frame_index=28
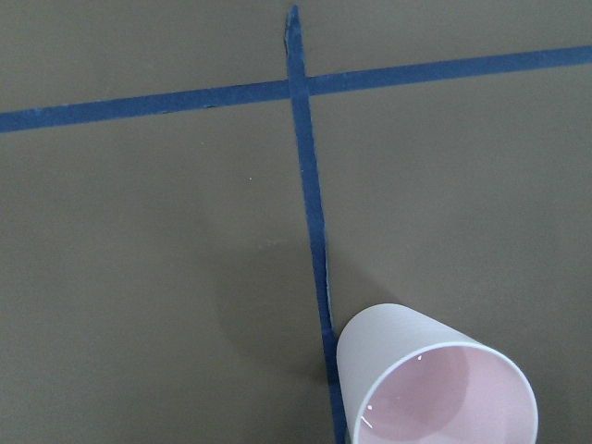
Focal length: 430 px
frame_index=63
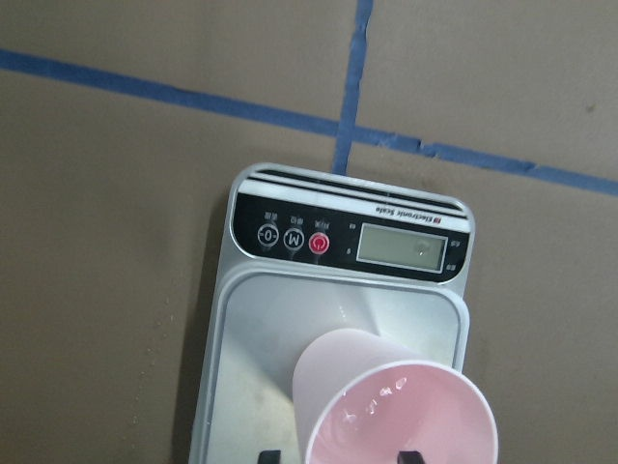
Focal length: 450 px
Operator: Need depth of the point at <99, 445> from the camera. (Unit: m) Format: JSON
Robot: {"answer_m": 0.260}
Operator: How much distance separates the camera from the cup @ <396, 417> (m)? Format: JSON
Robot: {"answer_m": 0.220}
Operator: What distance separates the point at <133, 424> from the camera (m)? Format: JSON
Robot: {"answer_m": 0.263}
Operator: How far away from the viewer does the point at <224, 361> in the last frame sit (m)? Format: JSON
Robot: {"answer_m": 0.240}
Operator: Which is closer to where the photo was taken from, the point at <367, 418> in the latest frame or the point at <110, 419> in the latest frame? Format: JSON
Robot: {"answer": "point at <367, 418> in the latest frame"}
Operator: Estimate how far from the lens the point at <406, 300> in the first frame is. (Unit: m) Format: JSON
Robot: {"answer_m": 0.254}
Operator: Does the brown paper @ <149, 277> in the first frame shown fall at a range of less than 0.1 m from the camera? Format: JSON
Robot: {"answer": false}
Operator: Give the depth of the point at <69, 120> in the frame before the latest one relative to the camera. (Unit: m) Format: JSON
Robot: {"answer_m": 0.223}
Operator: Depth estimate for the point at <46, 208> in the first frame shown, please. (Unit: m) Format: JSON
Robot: {"answer_m": 0.227}
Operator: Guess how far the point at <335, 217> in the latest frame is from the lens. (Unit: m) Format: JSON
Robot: {"answer_m": 0.258}
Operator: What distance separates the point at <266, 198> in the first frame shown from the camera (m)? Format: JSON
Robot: {"answer_m": 0.238}
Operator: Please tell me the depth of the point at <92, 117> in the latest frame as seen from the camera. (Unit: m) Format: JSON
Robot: {"answer_m": 0.246}
